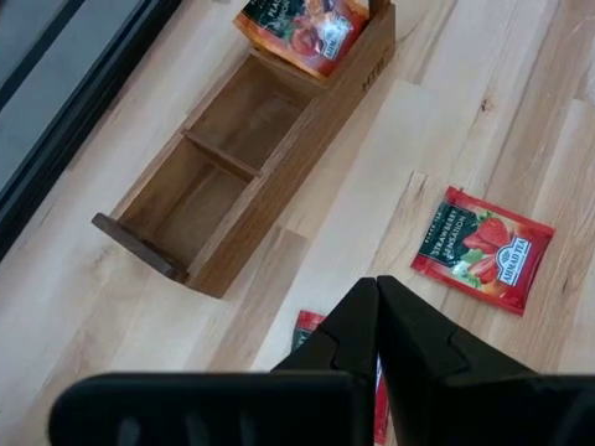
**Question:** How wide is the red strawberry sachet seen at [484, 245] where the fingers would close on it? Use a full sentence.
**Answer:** Width-wise, the red strawberry sachet seen at [484, 245] comes in at 74mm.

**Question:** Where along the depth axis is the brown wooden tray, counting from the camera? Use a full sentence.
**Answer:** In camera coordinates, the brown wooden tray has a depth of 302mm.

